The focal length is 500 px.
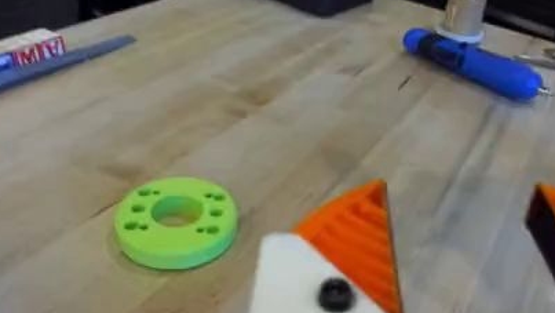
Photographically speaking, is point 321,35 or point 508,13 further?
point 508,13

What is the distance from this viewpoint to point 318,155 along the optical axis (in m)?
0.502

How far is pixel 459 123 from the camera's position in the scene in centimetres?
57.5

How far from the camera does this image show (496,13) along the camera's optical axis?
68.85 inches

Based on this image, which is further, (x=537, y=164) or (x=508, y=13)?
(x=508, y=13)

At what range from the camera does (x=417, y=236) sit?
41.2 centimetres

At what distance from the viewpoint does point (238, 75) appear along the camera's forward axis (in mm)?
633

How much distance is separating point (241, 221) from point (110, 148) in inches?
6.15

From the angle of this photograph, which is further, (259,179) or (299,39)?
(299,39)

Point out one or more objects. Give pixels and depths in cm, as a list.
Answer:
- lime-green disc (178,219): 40.9 cm
- blue screwdriver (474,62): 65.2 cm

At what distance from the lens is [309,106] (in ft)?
1.904

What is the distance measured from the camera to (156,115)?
54.2 cm

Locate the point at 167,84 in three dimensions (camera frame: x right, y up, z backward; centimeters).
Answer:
(-12.4, 8.2, -59.8)

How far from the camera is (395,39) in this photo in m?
0.780

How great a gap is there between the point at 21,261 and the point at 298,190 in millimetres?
216

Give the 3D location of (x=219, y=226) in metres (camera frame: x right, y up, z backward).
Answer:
(-0.042, -0.053, -0.381)

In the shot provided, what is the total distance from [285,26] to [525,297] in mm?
550

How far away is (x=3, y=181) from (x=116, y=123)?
4.62 inches
